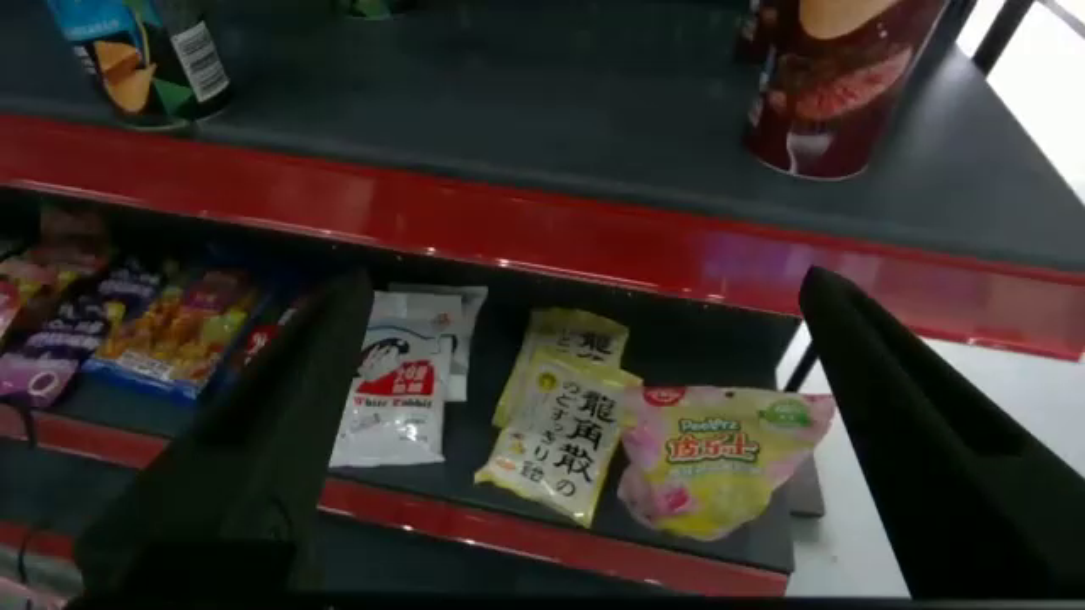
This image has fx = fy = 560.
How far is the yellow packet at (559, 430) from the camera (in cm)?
63.6
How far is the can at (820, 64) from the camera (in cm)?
25.5
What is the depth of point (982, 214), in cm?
26.8
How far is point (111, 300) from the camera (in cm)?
76.1
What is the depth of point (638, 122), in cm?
31.9
